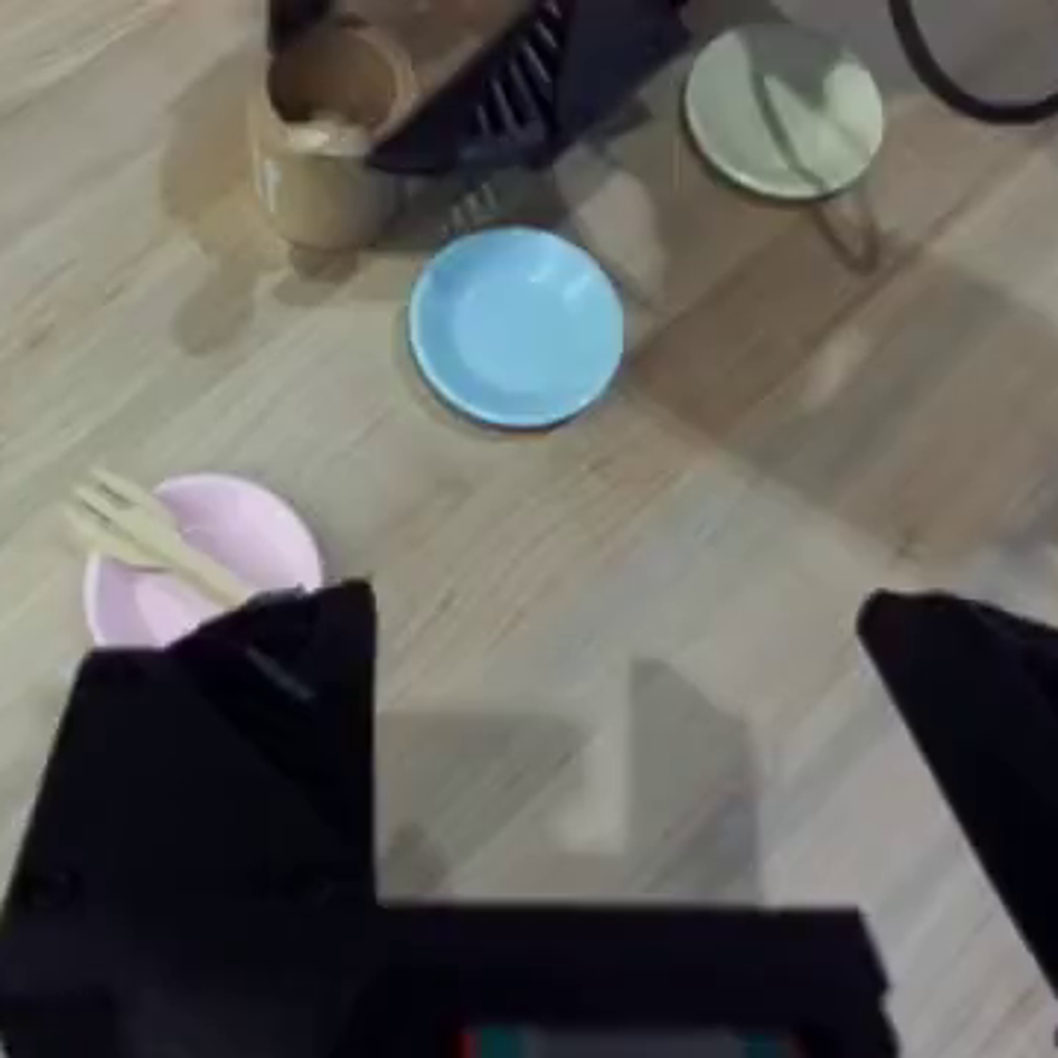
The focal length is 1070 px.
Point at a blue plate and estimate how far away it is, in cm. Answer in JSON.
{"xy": [515, 321], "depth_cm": 40.0}
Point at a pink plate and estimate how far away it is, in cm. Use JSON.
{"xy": [242, 524], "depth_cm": 36.8}
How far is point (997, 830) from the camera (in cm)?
13.9
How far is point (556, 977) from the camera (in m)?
0.114
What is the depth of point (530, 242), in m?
0.401
